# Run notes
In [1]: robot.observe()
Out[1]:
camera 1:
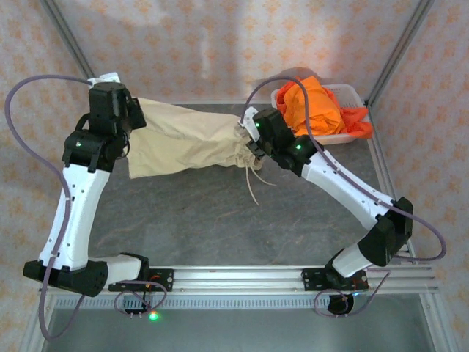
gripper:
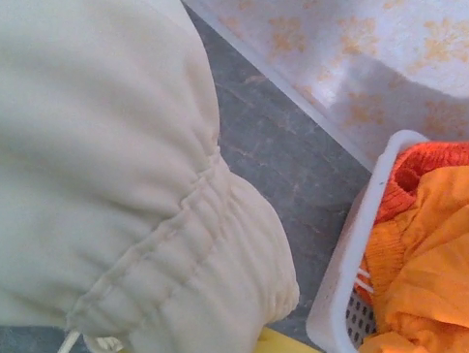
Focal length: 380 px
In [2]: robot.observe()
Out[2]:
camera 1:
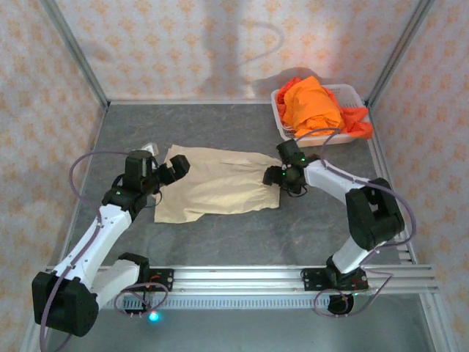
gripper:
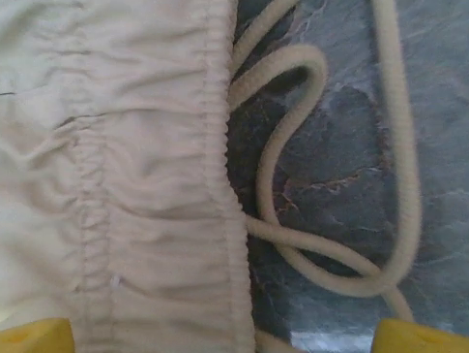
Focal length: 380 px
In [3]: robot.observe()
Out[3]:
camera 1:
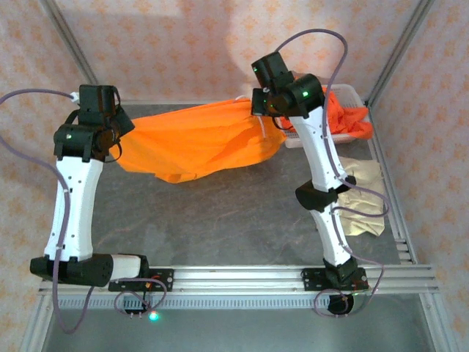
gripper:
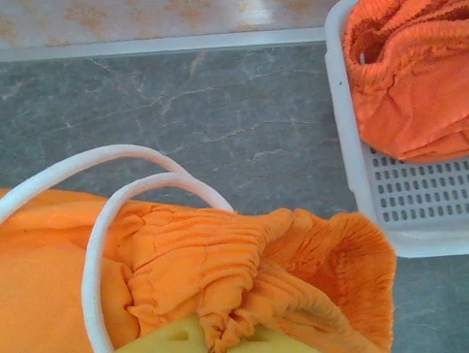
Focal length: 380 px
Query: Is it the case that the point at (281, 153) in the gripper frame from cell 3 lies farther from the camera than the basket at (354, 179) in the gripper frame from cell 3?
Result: yes
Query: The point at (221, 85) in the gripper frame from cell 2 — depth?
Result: around 9.9 cm
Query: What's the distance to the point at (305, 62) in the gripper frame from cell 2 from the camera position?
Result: around 11.4 cm
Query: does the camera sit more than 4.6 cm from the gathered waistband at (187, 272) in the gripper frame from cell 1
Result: yes
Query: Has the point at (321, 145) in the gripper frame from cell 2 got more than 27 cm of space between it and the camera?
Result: no
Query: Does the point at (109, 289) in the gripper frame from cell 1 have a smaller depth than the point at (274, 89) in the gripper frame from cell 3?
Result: yes
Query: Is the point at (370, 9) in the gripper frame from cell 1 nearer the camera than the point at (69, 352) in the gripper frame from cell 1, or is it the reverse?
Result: the point at (69, 352) in the gripper frame from cell 1
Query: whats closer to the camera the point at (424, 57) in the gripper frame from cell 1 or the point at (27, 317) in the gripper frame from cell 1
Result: the point at (27, 317) in the gripper frame from cell 1
